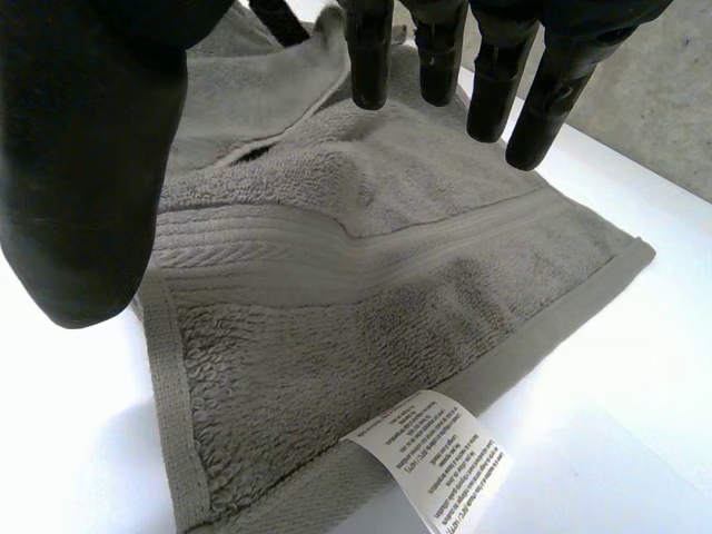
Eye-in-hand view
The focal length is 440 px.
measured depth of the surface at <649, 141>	62.1 centimeters.
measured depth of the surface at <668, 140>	60.5 centimeters.
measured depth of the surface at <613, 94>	63.8 centimeters.
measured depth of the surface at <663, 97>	59.7 centimeters.
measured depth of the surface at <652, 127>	61.3 centimeters.
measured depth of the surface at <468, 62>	78.1 centimeters.
